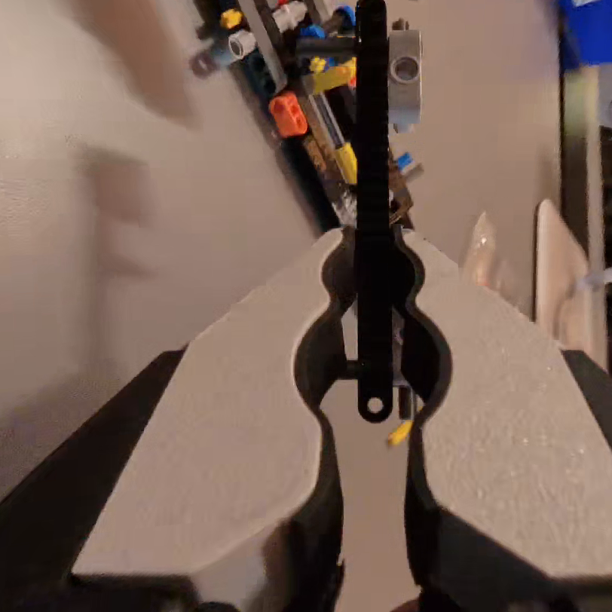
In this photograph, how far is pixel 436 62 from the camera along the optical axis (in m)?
0.345

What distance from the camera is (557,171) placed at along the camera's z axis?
54.0 centimetres

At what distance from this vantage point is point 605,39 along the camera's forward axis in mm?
627

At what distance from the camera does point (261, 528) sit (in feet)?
0.227

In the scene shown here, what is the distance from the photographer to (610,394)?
0.271 ft

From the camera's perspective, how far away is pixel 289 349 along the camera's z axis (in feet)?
0.313

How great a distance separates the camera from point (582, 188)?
62.1 cm
